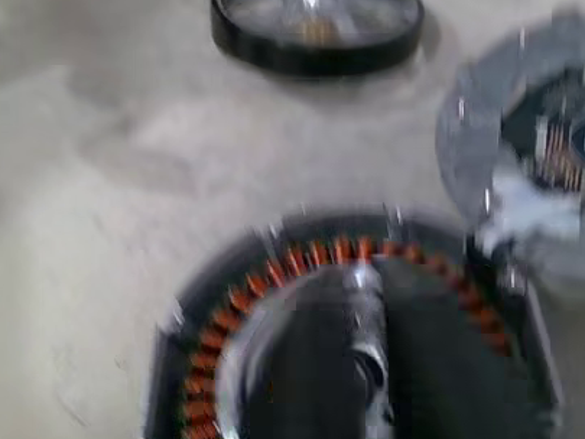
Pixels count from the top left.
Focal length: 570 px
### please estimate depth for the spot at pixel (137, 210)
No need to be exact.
22 centimeters.

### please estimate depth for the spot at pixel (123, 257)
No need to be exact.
20 centimeters.

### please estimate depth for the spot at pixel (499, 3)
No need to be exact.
24 centimeters.

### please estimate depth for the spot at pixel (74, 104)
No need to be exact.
27 centimeters.

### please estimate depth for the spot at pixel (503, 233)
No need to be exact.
14 centimeters.

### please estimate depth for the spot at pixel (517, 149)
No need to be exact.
15 centimeters.

